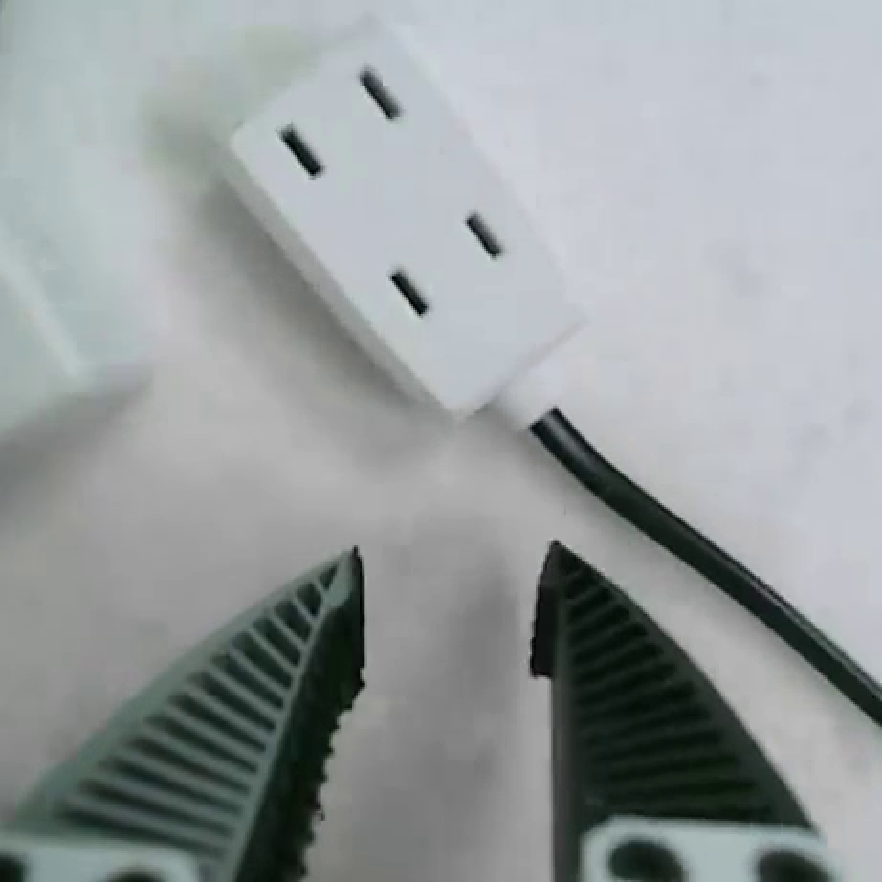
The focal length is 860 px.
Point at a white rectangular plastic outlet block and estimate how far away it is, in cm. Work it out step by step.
Pixel: (356, 165)
Edge pixels: (293, 83), (523, 370)
Size in the image = sqrt((523 - 293)^2 + (370 - 83)^2) = 368 px
True size ≈ 4.8 cm
Depth = focal length * true size / size in the image = 860 * 4.8 / 368 = 11.2 cm
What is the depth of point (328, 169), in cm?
11.1
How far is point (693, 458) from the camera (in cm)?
13.9
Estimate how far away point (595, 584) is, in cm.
11.6
